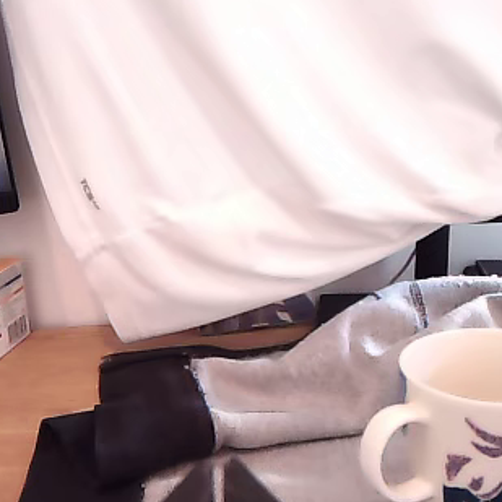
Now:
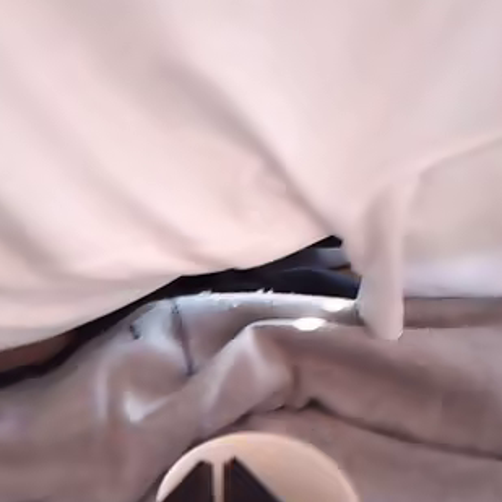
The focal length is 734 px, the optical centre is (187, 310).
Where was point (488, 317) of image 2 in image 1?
out of view
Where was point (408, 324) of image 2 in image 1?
out of view
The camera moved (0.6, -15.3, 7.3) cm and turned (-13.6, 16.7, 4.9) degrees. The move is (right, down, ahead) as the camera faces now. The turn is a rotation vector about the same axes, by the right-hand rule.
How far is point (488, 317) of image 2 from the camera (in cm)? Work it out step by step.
Same point in image 1: out of view, so can't triangulate
Depth: about 46.1 cm
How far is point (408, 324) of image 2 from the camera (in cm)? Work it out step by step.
Same point in image 1: out of view, so can't triangulate
Depth: about 44.9 cm
